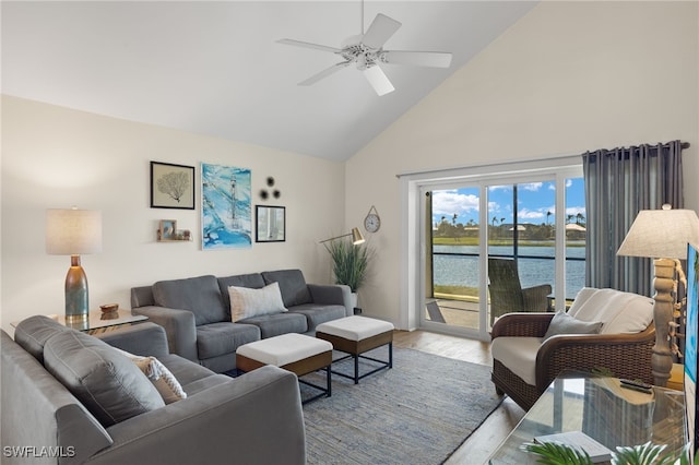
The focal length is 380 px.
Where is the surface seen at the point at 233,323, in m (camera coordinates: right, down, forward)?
(-1.13, 0.88, 3.67)

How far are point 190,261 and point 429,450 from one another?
2.90 meters

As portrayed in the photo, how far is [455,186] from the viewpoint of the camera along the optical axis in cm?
481

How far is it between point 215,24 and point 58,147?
1621mm

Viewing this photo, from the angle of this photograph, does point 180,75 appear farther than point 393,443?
Yes

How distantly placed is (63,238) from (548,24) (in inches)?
189

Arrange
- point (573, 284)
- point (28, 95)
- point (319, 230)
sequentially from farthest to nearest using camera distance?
point (319, 230) → point (573, 284) → point (28, 95)

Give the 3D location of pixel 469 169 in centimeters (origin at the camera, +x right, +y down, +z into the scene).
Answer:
(142, -74, 449)

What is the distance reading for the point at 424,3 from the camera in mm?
3494

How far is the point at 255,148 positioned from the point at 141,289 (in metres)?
2.02

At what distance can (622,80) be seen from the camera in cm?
350

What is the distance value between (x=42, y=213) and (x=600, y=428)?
3.90 metres

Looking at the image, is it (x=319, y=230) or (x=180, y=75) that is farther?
(x=319, y=230)

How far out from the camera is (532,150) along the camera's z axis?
403 centimetres

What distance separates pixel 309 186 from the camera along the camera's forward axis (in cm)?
523

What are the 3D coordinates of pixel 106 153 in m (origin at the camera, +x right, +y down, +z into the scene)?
(-2.15, -0.70, 3.35)

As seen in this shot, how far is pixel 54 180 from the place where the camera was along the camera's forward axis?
3.04 m

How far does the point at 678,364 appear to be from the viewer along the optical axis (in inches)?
106

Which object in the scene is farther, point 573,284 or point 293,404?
point 573,284

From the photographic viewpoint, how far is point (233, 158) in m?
4.33

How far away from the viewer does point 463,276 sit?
478cm

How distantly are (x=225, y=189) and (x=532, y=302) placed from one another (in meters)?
3.65

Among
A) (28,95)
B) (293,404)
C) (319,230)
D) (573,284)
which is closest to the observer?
(293,404)
